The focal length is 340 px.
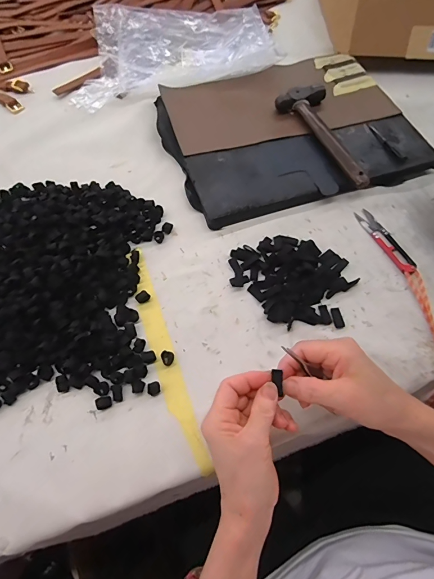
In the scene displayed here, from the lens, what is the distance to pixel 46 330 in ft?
1.179

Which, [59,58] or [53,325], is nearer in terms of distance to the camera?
[53,325]

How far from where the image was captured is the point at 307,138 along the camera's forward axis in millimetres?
499

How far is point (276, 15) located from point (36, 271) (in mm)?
710

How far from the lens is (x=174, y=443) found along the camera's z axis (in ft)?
1.083

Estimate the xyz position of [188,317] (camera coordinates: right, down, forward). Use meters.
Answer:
(-0.032, 0.032, 0.388)

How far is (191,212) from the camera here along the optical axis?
18.04 inches

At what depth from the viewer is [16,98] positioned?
55.5 centimetres

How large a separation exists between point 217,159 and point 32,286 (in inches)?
11.50

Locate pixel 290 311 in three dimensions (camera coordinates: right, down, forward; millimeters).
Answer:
(84, 25, 386)

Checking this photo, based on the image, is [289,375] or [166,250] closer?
[289,375]

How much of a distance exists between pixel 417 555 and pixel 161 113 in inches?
25.16

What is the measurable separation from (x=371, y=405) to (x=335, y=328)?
128mm

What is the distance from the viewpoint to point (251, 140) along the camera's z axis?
19.66 inches

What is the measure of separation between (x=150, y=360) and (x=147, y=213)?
0.644 feet

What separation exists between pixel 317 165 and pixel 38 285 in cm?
39.0

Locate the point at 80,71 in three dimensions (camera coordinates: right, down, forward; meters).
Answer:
(-0.231, -0.368, 0.573)

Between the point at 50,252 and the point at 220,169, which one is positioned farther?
the point at 220,169

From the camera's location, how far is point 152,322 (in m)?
0.383

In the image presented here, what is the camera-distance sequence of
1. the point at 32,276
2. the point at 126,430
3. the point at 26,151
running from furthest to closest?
1. the point at 26,151
2. the point at 32,276
3. the point at 126,430

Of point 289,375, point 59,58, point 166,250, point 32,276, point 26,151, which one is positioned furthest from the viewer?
point 59,58

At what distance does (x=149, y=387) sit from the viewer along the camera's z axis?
348mm

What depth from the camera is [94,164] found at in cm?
49.2
